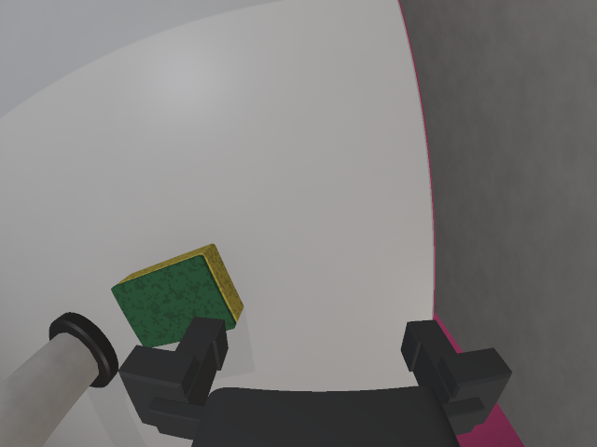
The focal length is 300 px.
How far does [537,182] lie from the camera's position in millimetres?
405

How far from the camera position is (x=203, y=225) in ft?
0.70

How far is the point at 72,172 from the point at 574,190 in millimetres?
624

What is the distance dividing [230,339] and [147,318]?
73mm

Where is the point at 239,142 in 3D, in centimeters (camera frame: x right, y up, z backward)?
(-4.1, 5.6, -20.0)

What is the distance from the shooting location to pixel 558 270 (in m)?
0.37

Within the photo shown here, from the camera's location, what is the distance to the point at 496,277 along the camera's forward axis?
1.915ft

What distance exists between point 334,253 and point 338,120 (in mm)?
94

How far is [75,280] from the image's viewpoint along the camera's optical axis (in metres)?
0.23

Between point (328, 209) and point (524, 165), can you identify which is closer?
point (328, 209)

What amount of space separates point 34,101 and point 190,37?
181mm

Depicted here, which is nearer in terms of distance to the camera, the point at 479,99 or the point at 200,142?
the point at 200,142

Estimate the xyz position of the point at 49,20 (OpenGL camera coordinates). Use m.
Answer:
(-0.249, 0.204, -0.175)

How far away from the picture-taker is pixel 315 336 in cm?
23.2

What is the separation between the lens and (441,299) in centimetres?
96.0

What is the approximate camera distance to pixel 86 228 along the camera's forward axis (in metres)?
0.22

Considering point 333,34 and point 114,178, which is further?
point 114,178

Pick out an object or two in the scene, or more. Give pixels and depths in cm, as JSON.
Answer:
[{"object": "sponge", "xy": [178, 296], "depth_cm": 19.4}]
